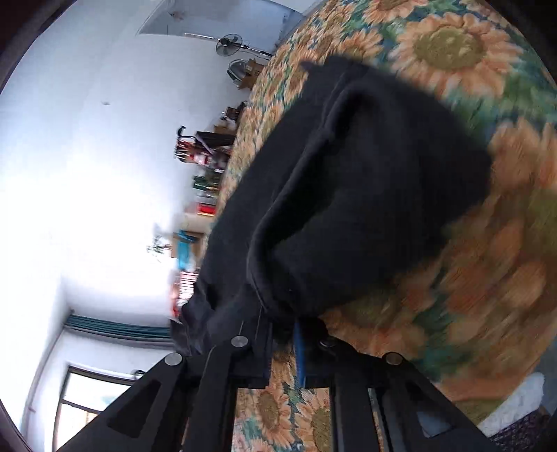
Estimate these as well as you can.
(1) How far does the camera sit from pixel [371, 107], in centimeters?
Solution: 7 cm
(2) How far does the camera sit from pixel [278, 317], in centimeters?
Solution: 10 cm
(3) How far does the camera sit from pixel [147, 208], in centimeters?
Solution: 221 cm
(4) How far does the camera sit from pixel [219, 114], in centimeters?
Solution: 231 cm
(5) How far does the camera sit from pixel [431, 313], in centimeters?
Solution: 7 cm
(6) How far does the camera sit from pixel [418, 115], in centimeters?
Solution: 6 cm
